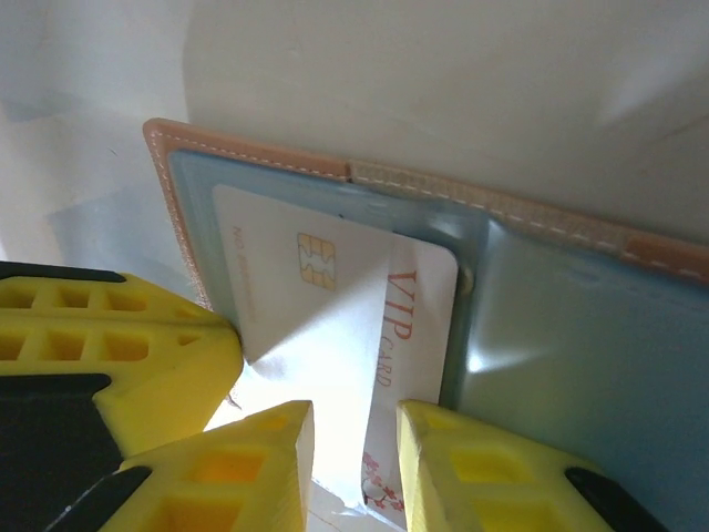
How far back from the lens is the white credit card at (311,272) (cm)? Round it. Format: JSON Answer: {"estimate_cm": 9}
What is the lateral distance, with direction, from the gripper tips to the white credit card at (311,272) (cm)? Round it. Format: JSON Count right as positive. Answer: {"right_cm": -1}
